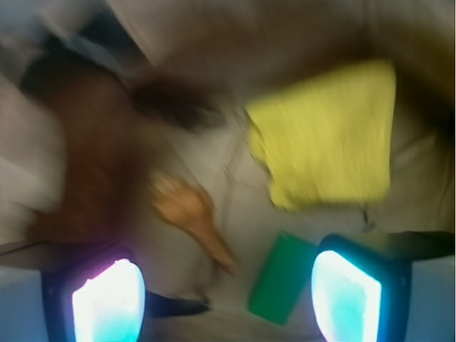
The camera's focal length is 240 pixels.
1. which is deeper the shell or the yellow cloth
the shell
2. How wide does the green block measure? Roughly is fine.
0.03 meters
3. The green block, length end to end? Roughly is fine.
0.06 meters
